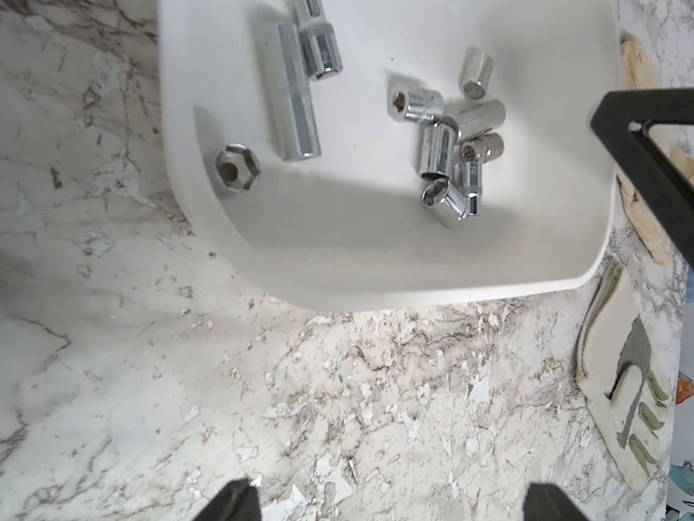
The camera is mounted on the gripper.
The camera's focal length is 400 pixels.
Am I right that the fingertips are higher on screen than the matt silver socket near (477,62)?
no
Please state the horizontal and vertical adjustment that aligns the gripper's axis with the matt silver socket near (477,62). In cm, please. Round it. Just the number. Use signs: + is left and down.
(-5, -9)
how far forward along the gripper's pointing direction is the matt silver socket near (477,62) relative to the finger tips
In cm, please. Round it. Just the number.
21
